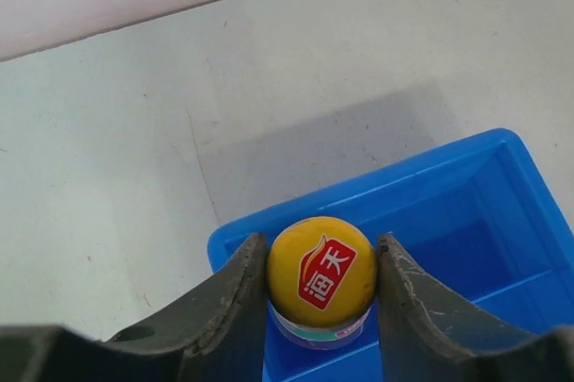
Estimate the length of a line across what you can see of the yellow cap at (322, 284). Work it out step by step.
True span ≈ 3.1 cm
Edge pixels: (322, 217), (322, 327)
Span in the image = 327 − 217 = 110 px
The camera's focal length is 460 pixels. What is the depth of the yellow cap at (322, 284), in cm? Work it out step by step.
Distance = focal length × true span / span in the image = 460 × 3.1 / 110 = 13.0 cm
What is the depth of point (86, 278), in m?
0.330
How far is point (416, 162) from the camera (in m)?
0.275
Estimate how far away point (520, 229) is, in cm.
29.9
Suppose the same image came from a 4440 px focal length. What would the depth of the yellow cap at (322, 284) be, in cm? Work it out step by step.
Distance = focal length × true span / span in the image = 4440 × 3.1 / 110 = 125.1 cm
